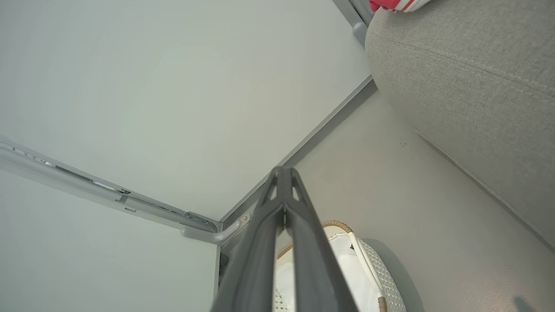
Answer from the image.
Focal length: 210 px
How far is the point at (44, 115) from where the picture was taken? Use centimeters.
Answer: 62.0 centimeters.
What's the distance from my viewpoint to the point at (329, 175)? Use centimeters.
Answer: 73.7 centimeters.
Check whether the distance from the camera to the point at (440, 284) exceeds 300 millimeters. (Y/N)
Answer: Y.
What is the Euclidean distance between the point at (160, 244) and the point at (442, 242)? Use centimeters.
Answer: 83.6 centimeters.
